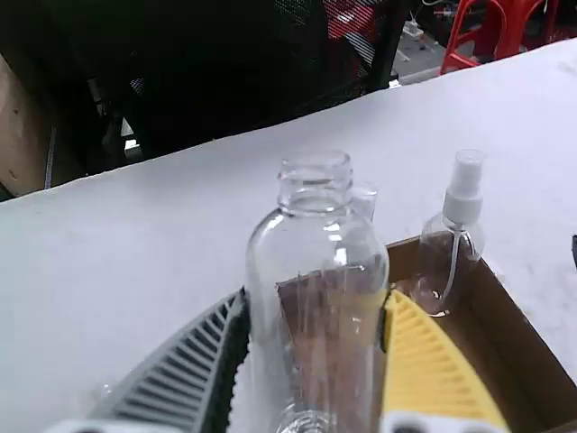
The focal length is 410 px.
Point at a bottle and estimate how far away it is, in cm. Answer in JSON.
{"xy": [452, 243], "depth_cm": 28.2}
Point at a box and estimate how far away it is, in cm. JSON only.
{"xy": [534, 392], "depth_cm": 28.3}
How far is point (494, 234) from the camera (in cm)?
37.8
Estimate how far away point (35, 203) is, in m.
0.479
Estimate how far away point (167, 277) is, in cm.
38.8
